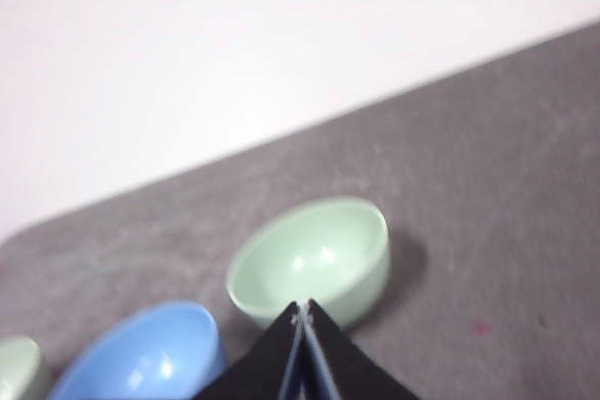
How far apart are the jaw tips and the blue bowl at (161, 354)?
It's 0.302 meters.
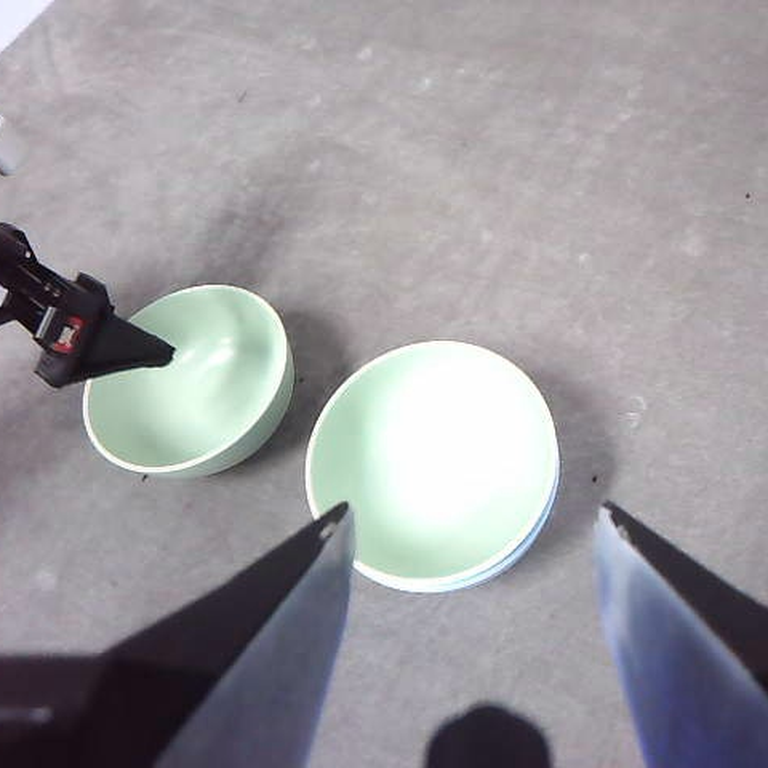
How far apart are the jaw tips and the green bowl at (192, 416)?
It's 0.416 meters.
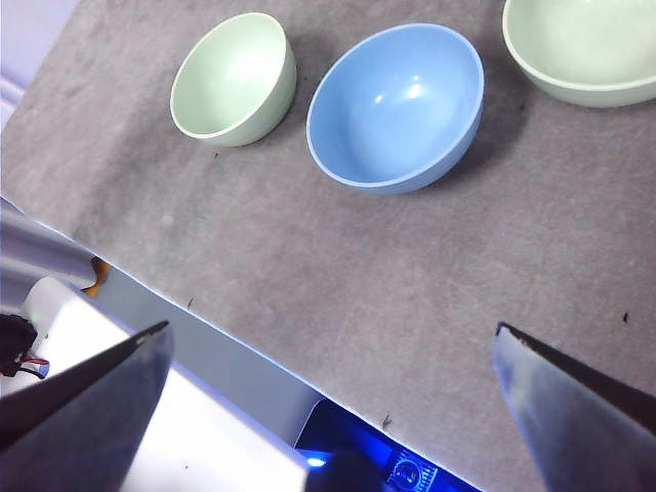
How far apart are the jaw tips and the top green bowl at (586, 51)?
It's 0.318 meters.
